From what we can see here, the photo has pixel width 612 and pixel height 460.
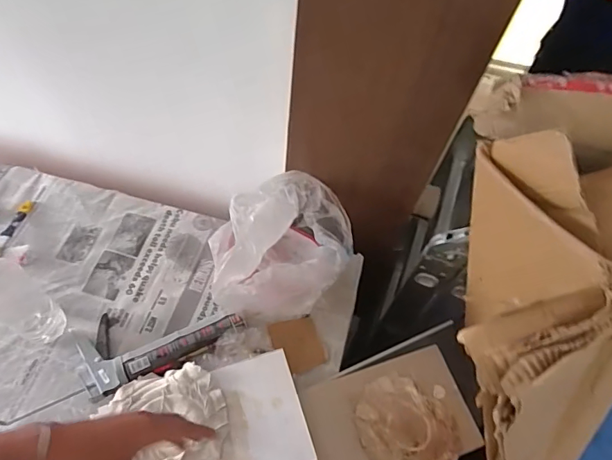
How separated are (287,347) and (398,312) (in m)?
0.508

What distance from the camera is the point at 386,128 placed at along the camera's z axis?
71.9cm

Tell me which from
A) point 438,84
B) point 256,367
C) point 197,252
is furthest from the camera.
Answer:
point 197,252

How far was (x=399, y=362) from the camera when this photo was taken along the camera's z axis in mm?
813

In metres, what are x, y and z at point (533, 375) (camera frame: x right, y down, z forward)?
(0.192, 0.125, 0.380)

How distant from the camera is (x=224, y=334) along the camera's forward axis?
75.1 cm

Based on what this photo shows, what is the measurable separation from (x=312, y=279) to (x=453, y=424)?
353 mm

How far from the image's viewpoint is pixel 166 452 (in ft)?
2.074

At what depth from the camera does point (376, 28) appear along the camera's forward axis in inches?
23.42

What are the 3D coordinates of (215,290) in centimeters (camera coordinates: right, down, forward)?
(-14.6, 9.9, 68.9)

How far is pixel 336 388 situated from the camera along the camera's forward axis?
741mm

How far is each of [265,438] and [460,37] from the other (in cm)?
62.9

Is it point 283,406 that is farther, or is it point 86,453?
point 283,406

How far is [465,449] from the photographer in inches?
29.75

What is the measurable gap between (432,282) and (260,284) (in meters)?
0.357

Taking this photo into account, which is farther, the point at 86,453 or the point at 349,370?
the point at 349,370

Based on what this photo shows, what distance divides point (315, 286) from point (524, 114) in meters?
0.387

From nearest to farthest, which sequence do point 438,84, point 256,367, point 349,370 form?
point 438,84 < point 256,367 < point 349,370

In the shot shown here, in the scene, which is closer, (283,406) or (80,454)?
(80,454)

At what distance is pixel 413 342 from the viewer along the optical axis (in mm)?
835

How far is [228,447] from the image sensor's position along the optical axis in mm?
654

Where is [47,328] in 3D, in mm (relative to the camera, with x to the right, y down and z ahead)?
(-469, 180, 756)

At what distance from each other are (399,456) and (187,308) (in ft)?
1.467
